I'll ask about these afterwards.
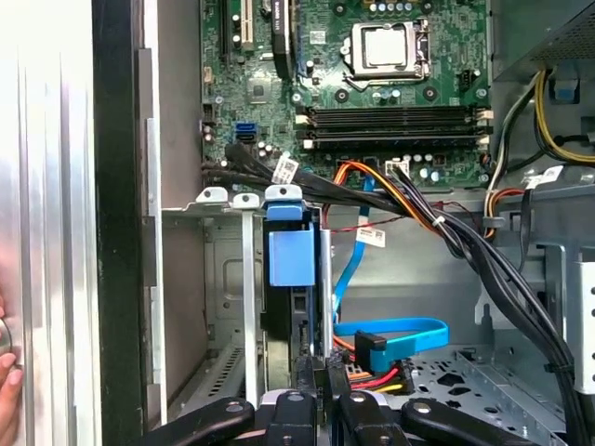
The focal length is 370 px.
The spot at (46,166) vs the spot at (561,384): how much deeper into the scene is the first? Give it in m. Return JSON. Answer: {"answer_m": 0.142}
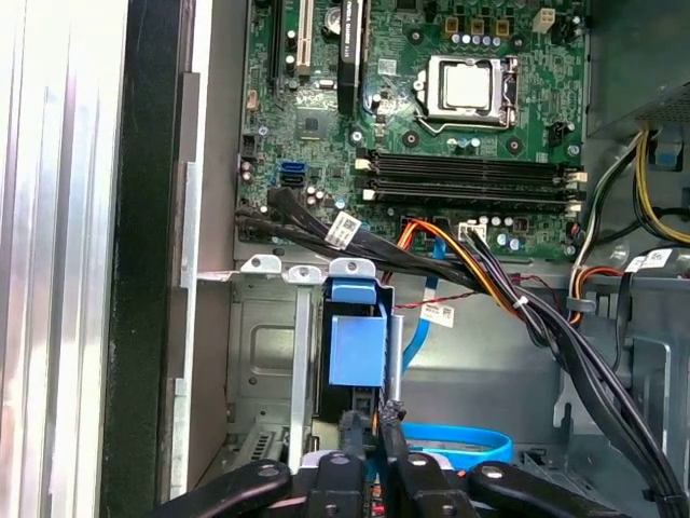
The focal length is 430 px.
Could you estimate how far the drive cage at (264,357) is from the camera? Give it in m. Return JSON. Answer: {"answer_m": 0.314}
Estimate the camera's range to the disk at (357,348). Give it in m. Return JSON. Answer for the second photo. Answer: {"answer_m": 0.162}
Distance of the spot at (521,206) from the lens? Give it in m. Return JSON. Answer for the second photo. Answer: {"answer_m": 0.295}
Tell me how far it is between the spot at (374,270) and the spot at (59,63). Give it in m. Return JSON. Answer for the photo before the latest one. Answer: {"answer_m": 0.346}
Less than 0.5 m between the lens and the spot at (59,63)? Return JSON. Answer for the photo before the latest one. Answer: {"answer": true}
